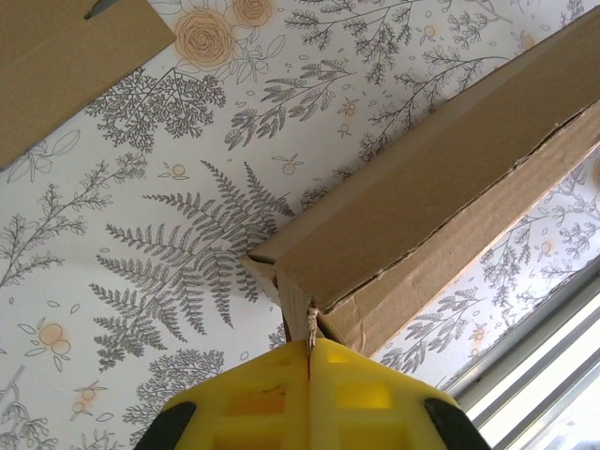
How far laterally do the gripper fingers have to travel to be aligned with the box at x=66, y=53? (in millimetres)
left: 146
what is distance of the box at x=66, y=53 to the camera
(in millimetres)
218
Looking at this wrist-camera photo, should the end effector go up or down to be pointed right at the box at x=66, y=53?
up
